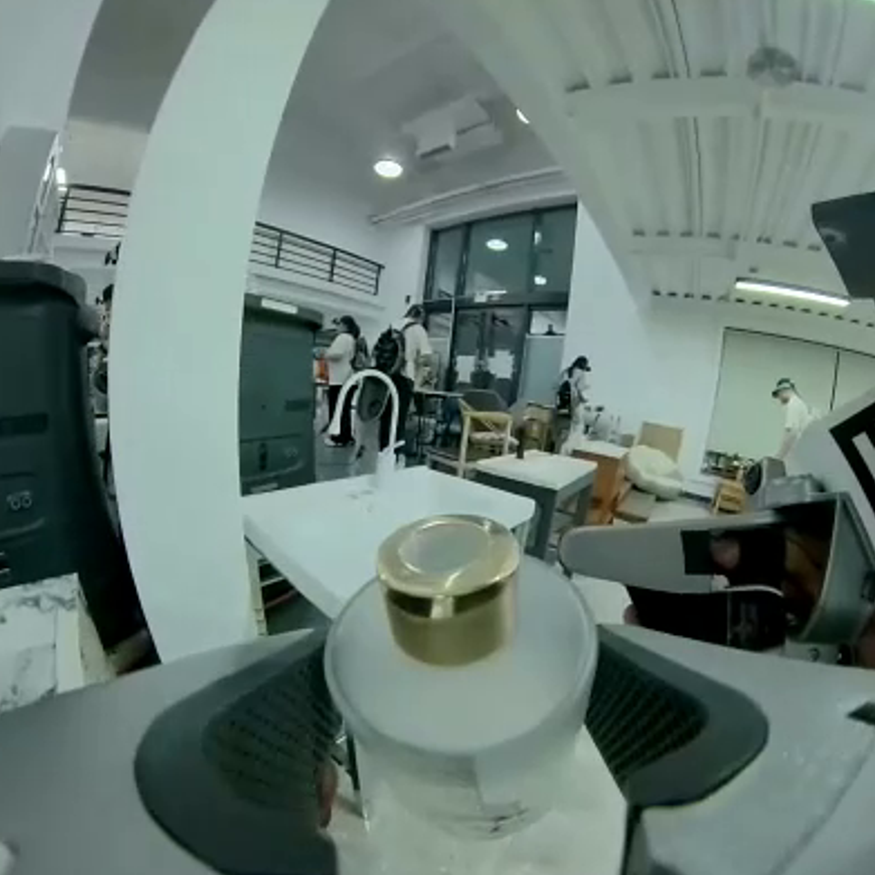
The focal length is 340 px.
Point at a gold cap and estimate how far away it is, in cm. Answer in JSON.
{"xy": [450, 567], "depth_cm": 6.3}
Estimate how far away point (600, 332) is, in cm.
462.9
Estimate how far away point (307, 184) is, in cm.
475.5
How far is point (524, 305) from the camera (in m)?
5.587
